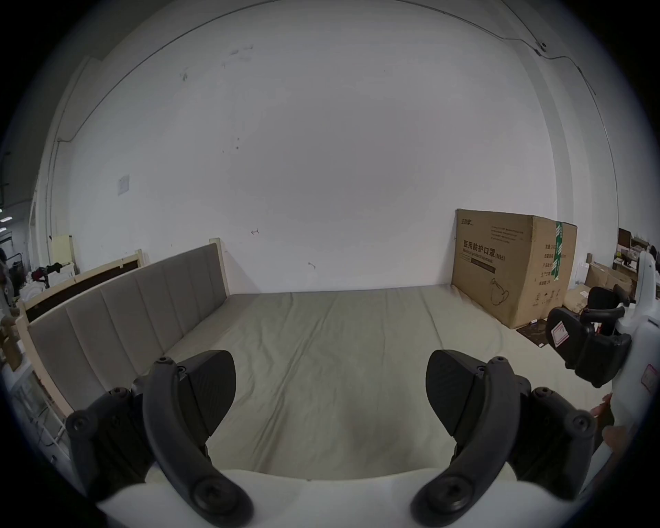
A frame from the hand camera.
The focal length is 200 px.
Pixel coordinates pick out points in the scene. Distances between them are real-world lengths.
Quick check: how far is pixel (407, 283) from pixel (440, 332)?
0.525 m
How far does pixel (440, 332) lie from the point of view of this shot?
0.669 m
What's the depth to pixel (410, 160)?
0.981 m
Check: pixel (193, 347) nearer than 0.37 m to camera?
no
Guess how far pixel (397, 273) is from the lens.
1.154 m
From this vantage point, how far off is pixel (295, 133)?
0.958 m
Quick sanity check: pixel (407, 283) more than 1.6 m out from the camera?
no
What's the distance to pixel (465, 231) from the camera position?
0.980 m
